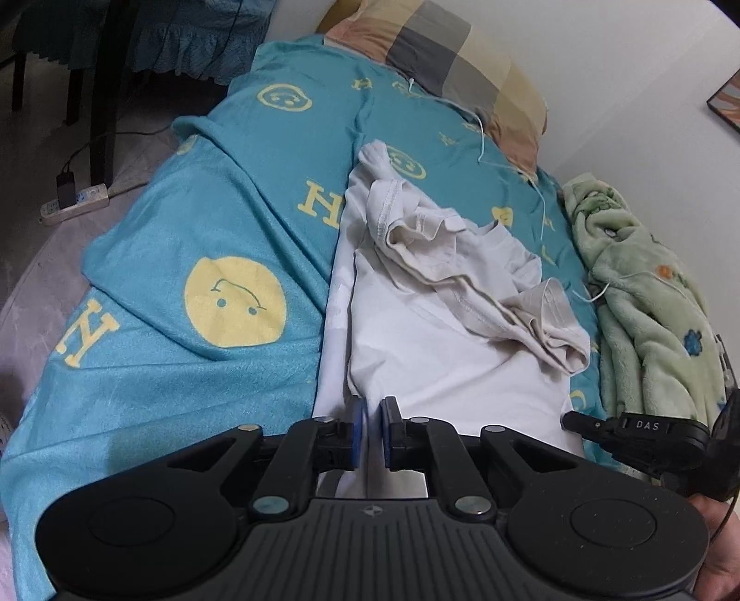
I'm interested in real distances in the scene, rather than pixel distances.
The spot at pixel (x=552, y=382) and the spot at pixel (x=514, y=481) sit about 26 centimetres from each other.
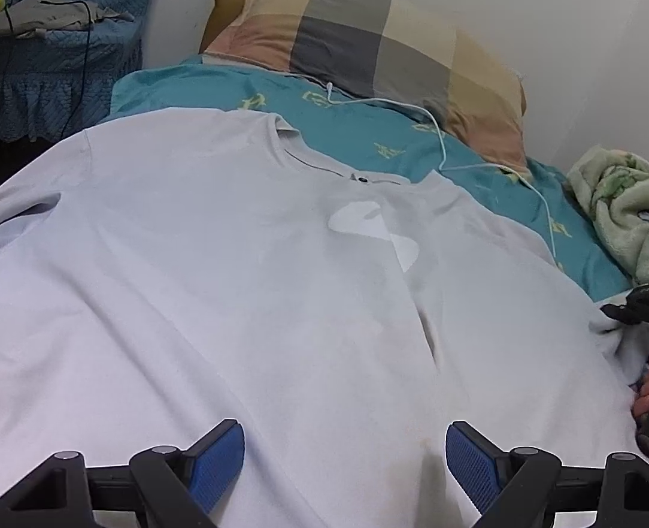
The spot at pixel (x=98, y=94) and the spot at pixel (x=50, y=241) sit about 68 centimetres from each other.
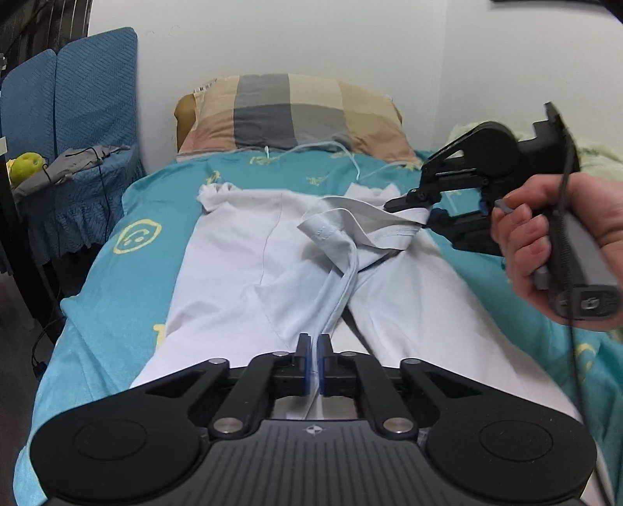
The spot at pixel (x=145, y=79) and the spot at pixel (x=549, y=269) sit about 127 centimetres from each other.
